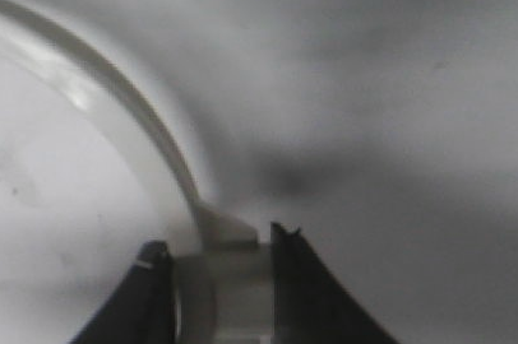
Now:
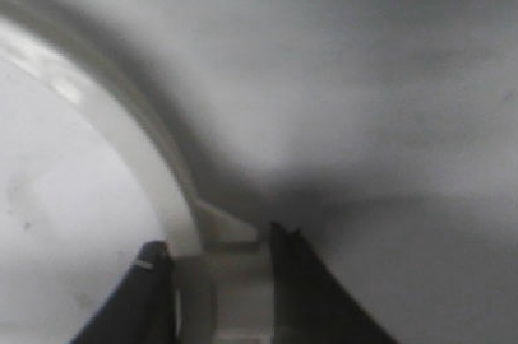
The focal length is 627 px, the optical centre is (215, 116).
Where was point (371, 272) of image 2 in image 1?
[325, 228]
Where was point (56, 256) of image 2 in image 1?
[42, 219]
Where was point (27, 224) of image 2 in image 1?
[15, 191]
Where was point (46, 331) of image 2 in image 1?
[34, 288]
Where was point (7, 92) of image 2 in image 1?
out of view
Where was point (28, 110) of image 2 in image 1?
[15, 86]
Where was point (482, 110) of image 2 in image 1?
[420, 81]
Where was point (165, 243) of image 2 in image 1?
on the gripper
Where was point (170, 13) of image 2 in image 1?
out of view
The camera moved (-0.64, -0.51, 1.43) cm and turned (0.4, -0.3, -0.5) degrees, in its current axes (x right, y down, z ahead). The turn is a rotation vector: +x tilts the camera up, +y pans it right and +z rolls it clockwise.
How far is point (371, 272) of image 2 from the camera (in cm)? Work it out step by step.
Same point in image 1: (325, 228)
Lens distortion: small
Without the rotation = (325, 228) rotated by (-0.4, 0.3, 0.5) degrees = (328, 234)
Parallax in x = 328 − 371 = -43 px
Pixels from centre = 328 − 215 = 113 px
Depth = (focal length × move right − pixels from centre × move ahead) / parallax = (627 × (-0.64) − 113 × 1.43) / (-43) = (-401.28 − 161.59) / (-43) = -562.87 / (-43) = 13.1 cm
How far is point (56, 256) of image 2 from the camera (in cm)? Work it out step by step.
Same point in image 1: (42, 219)
Lens distortion: small
Without the rotation = (42, 219) rotated by (-0.4, 0.3, 0.5) degrees = (44, 222)
Parallax in y = 222 − 256 = -34 px
Pixels from centre = 222 − 116 = 106 px
Depth = (focal length × move down − pixels from centre × move ahead) / parallax = (627 × (-0.51) − 106 × 1.43) / (-34) = (-319.77 − 151.58) / (-34) = -471.35 / (-34) = 13.9 cm
